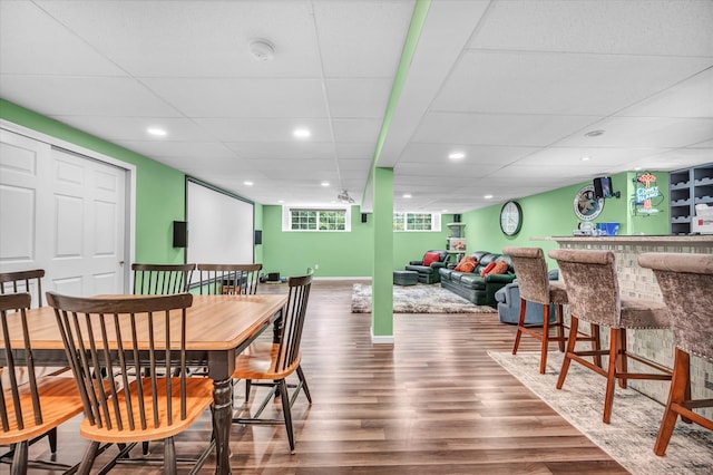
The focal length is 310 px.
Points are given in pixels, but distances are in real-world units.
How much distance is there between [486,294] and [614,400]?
342cm

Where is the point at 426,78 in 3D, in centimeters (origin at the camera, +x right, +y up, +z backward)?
(41, 94, -184)

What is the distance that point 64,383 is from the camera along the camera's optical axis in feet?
5.20

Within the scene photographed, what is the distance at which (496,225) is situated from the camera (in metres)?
8.36

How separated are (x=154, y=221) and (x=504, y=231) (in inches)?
293

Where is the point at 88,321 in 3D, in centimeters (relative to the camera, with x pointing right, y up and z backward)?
(-93, -29, -108)

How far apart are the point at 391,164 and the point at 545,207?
4.25m

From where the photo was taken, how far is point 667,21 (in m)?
1.46

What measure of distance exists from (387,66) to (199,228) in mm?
4978

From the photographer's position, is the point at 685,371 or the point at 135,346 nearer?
the point at 135,346

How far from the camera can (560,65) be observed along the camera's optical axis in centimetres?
183

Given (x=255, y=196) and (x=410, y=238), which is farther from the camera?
(x=410, y=238)

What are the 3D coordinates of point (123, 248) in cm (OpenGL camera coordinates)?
(-290, -13, -387)

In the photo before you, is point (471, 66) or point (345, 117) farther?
point (345, 117)

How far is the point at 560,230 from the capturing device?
5.79 meters

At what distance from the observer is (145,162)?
4.17 meters

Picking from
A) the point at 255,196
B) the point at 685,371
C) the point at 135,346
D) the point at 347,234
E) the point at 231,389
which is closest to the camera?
the point at 135,346

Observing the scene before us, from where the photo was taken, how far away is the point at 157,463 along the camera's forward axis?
4.87 feet

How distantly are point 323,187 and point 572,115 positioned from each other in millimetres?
4570

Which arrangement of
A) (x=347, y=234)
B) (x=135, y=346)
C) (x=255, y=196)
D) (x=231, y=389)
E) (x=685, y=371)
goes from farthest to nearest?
(x=347, y=234) > (x=255, y=196) > (x=685, y=371) > (x=231, y=389) > (x=135, y=346)

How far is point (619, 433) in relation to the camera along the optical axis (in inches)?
77.7

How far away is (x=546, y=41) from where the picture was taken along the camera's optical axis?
63.4 inches

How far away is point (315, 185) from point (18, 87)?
13.8 feet
